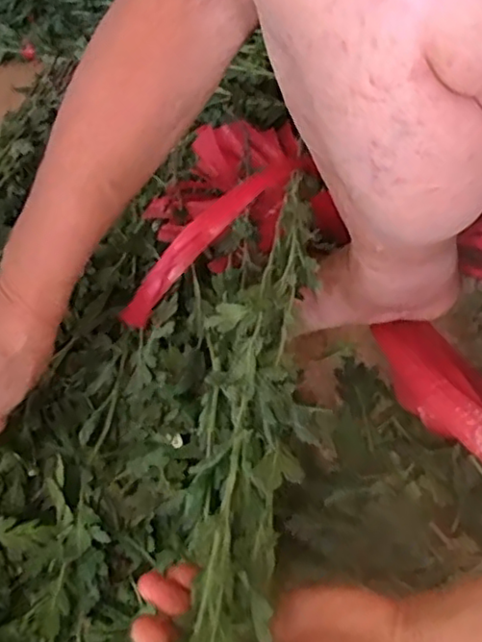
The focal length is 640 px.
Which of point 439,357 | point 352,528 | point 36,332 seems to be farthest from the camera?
point 439,357

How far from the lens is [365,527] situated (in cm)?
50.2

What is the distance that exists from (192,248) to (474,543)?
0.309 metres

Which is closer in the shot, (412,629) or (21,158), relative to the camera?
(412,629)

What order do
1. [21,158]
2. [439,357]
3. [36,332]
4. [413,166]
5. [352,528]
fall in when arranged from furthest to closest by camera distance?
[21,158] → [439,357] → [352,528] → [36,332] → [413,166]

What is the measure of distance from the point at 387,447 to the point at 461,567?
0.313 ft

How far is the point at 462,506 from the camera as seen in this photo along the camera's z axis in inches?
20.41

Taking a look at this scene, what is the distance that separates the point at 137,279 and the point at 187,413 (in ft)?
0.509

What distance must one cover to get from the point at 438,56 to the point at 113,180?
0.737 feet

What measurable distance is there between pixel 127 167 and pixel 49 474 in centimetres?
23.7

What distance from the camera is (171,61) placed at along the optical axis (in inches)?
14.53

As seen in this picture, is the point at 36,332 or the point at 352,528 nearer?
the point at 36,332

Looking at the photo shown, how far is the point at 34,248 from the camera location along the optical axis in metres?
0.395

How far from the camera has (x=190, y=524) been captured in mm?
469

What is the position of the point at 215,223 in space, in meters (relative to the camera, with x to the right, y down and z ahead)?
(-0.022, -0.084, 0.529)

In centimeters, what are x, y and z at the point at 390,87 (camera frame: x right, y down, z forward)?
(5.9, -9.3, 24.6)

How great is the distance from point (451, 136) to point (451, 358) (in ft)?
1.089

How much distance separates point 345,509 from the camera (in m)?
0.502

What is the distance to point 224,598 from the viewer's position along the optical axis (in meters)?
0.364

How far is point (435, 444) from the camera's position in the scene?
53.8cm

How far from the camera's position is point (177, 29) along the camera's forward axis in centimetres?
35.8

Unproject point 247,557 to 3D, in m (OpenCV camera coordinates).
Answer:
(0.003, 0.133, 0.385)

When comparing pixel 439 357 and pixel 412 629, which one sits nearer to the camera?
pixel 412 629
